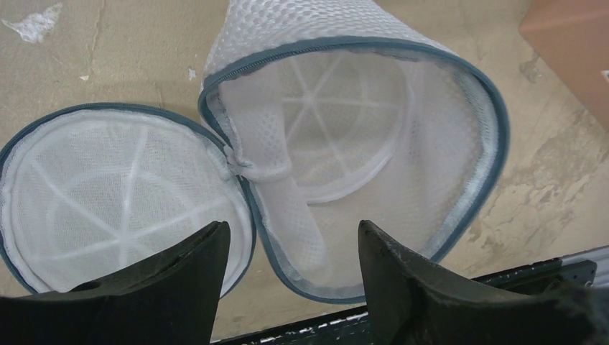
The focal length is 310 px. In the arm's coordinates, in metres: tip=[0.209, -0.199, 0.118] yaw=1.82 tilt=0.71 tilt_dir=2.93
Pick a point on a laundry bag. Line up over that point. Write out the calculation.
Laundry bag: pixel (356, 118)
Spot straight below the gripper: (270, 201)
Gap right in the image: about 0.093 m
Gap up in the image: about 0.046 m
Image right, in the arm's axes = (cos(yaw), sin(yaw)) = (cos(1.82), sin(1.82)) = (-0.247, 0.969)
Image up, in the arm's axes = (-sin(yaw), cos(yaw)) = (-0.969, -0.247)
Move = gap right * image right + gap up * image up = 0.093 * (-0.247, 0.969) + 0.046 * (-0.969, -0.247) = (-0.068, 0.079) m
New position = tip + move = (0.209, -0.199) + (-0.068, 0.079) = (0.141, -0.120) m
Distance to move = sqrt((-0.068)^2 + 0.079^2) = 0.104 m
Lined up before moving (within 0.02 m)? 0.104 >= 0.02, so no
